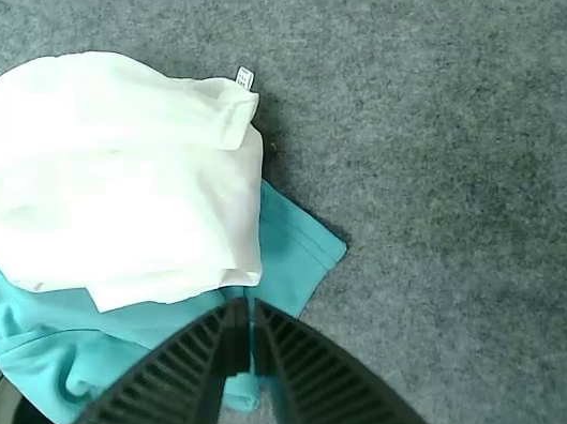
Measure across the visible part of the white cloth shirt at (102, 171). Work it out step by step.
Actual size ≈ 12.1 cm
Opposite edges: (101, 309), (103, 52)
Apparent size = √((103 - 101)² + (309 - 52)²) = 257 px
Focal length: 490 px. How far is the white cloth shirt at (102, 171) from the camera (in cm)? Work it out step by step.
Distance = focal length × actual size / apparent size = 490 × 12.1 / 257 = 23.1 cm
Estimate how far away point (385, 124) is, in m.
0.271
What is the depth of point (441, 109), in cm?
26.9
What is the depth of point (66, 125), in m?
0.219
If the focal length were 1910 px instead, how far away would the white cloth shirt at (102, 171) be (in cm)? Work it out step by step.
Distance = focal length × actual size / apparent size = 1910 × 12.1 / 257 = 89.9 cm
